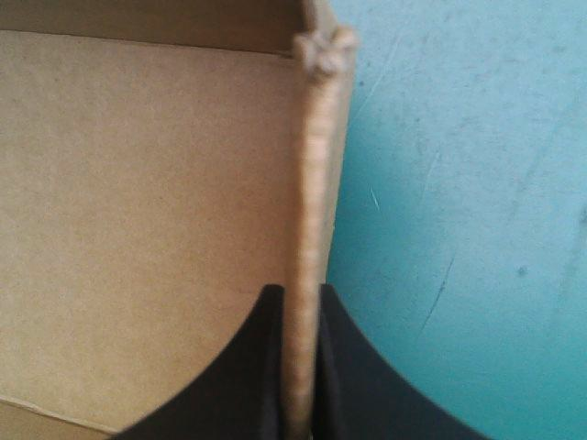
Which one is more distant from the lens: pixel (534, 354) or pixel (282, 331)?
pixel (534, 354)

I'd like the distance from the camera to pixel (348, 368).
3.2 in

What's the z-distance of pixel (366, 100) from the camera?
8.6 in

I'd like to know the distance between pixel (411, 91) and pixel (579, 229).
3.9 in

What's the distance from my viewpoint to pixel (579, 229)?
8.3 in

